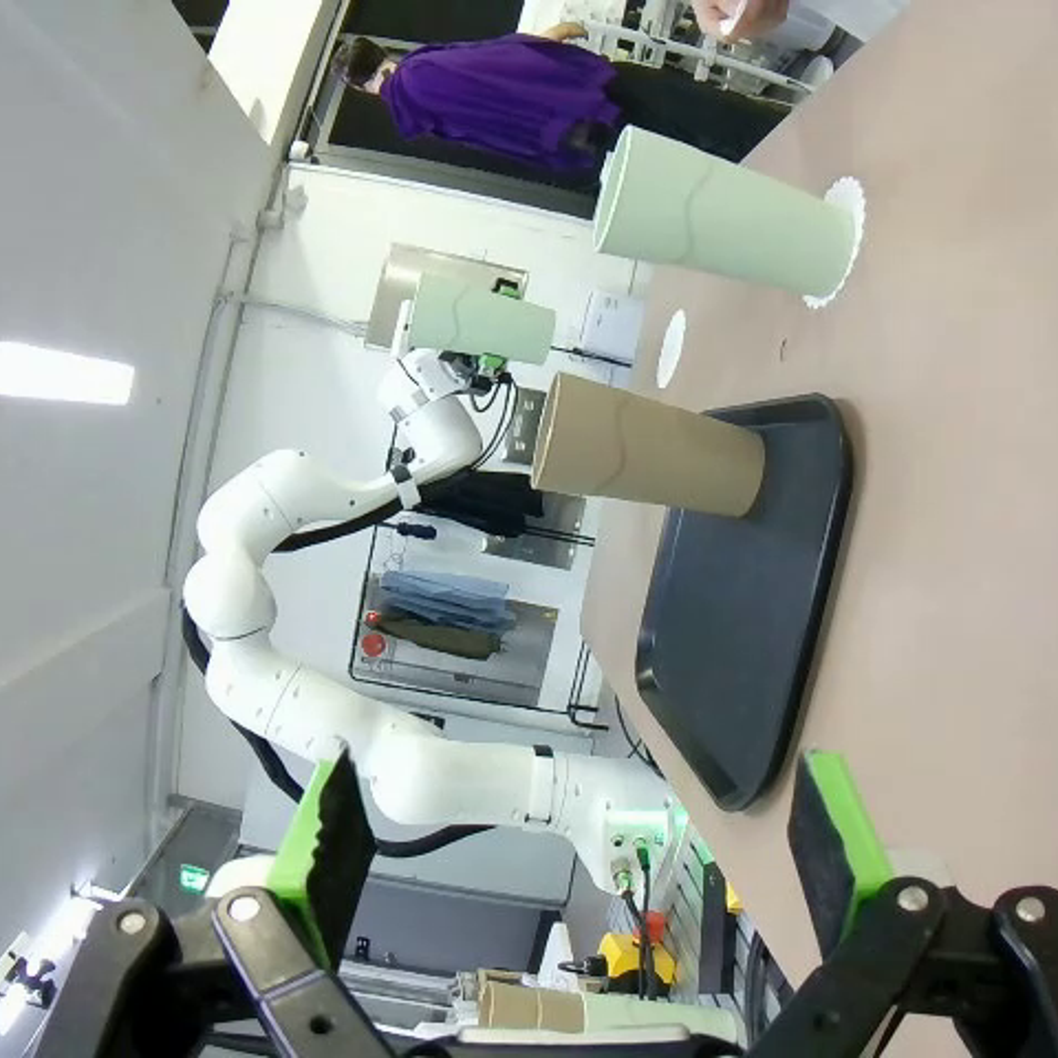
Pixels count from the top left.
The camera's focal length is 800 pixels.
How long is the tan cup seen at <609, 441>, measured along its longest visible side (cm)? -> 16.1 cm
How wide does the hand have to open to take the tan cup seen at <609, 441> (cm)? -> 7.1 cm
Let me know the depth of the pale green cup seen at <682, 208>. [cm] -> 44.6 cm
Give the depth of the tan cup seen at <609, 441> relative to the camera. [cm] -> 53.1 cm
